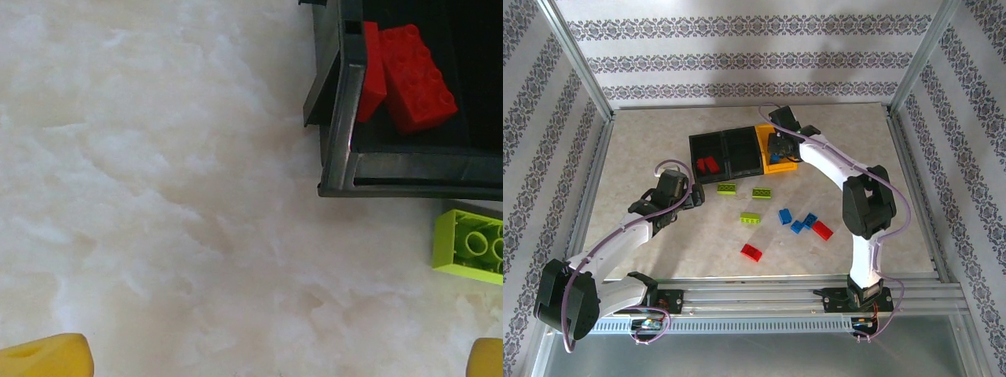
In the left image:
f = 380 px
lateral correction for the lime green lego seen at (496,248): Right
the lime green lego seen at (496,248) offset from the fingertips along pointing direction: 11.4 cm
